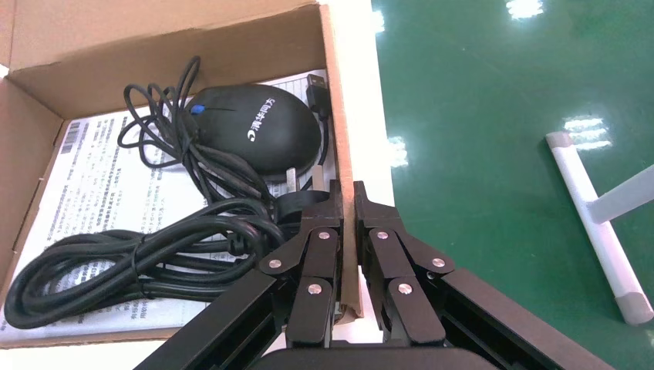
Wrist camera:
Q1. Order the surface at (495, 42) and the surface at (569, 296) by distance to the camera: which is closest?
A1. the surface at (569, 296)

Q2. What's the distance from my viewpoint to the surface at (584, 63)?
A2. about 102.9 centimeters

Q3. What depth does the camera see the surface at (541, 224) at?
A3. about 86.9 centimeters

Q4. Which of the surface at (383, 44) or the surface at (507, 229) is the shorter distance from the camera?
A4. the surface at (507, 229)

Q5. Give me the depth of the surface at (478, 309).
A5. about 8.4 centimeters

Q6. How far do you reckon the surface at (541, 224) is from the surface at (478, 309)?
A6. about 94.0 centimeters

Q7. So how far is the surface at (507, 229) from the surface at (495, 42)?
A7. about 63.1 centimeters

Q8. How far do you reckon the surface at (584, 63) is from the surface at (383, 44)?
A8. about 62.3 centimeters

